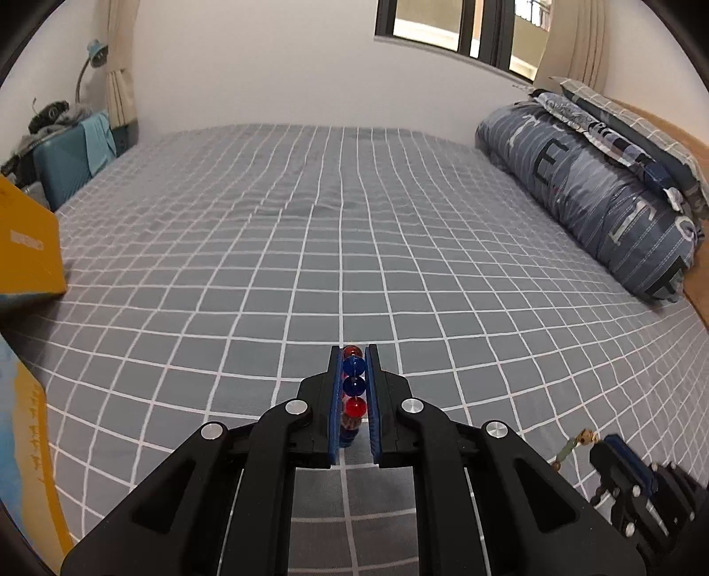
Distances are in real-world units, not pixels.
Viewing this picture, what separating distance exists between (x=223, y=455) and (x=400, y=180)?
0.672 metres

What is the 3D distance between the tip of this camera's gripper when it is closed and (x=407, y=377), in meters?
0.104

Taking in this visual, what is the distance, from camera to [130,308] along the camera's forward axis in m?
0.231

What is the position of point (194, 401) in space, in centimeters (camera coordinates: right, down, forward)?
(-12.3, 8.5, 17.2)

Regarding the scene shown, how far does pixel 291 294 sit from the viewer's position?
0.929 feet

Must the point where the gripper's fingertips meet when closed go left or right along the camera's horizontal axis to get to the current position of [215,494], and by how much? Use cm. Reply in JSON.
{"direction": "left", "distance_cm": 3.1}

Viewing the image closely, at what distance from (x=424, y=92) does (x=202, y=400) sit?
3.627 feet

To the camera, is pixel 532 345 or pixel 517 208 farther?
pixel 517 208

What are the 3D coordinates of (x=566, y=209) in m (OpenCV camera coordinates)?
(0.589, -0.226, 0.557)

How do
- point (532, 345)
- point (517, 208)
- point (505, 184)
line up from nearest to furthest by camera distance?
point (532, 345) → point (517, 208) → point (505, 184)

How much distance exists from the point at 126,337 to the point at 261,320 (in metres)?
0.150

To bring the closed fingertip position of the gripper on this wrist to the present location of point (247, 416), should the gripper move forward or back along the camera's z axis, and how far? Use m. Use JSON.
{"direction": "forward", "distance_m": 0.042}

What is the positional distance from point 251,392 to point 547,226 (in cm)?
76.5

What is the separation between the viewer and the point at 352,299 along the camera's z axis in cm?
28.8

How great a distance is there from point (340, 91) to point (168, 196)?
2.290ft

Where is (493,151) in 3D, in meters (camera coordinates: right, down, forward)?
(0.544, -0.540, 0.851)

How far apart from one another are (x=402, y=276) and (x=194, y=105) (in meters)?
1.046

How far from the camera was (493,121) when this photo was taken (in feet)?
2.591

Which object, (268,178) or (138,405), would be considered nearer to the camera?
(138,405)

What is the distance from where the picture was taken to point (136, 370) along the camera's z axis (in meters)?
0.177

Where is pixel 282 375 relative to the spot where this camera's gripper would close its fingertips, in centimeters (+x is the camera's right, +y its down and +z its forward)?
(-5.6, 3.2, 7.5)

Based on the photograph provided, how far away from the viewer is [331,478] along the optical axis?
0.478 feet

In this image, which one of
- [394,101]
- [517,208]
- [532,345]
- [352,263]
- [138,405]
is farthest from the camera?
[394,101]

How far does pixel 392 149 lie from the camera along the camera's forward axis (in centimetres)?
77.2

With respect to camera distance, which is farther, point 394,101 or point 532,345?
point 394,101

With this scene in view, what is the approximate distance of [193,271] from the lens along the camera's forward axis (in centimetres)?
29.5

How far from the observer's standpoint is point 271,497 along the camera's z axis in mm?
41
